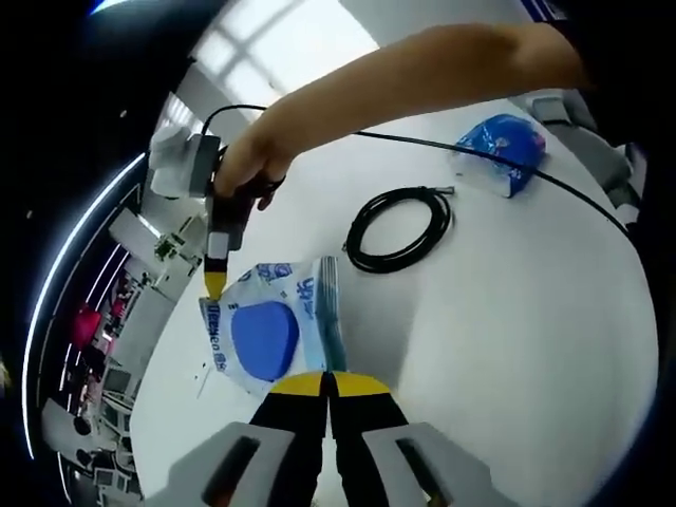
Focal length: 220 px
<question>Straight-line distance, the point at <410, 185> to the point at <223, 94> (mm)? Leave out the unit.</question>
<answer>3058</answer>
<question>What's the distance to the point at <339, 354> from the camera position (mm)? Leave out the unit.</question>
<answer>132</answer>
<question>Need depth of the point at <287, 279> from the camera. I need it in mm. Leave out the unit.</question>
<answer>180</answer>
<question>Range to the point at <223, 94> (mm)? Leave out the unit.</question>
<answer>1951</answer>
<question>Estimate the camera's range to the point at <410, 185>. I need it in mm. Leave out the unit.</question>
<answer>300</answer>
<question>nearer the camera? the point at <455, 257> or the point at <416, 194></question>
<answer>point at <455, 257></answer>
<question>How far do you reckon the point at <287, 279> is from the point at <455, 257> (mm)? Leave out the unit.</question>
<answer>152</answer>
